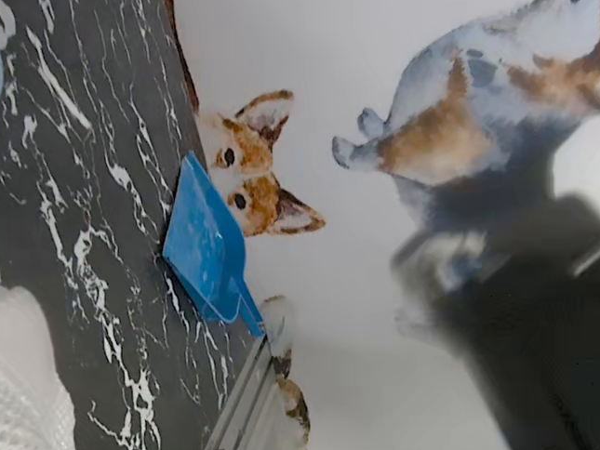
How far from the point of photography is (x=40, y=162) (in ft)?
1.22

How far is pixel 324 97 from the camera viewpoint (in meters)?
0.65

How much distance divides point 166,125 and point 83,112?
4.97 inches

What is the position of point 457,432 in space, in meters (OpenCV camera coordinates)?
(0.181, 0.233, 0.740)

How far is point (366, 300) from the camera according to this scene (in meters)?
0.71

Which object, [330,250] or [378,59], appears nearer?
[378,59]

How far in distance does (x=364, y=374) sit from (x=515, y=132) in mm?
295

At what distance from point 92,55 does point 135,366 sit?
214mm

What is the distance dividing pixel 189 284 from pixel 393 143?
25.9 centimetres

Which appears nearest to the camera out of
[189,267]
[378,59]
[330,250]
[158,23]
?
[189,267]

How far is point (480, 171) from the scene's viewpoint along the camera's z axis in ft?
2.14

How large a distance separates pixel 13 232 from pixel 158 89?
0.25 metres

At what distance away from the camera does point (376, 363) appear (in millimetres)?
733

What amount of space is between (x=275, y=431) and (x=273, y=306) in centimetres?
13.8

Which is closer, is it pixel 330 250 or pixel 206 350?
pixel 206 350

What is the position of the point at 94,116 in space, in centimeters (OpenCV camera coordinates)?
(-14.9, -7.1, 44.4)

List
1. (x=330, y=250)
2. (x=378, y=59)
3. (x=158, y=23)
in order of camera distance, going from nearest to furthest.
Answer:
1. (x=158, y=23)
2. (x=378, y=59)
3. (x=330, y=250)

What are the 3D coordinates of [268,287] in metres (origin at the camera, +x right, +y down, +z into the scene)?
(-0.041, 0.072, 0.726)

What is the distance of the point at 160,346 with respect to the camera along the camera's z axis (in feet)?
1.55

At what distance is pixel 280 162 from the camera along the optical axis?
680 mm

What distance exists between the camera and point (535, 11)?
1.975ft

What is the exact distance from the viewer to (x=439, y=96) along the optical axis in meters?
0.64
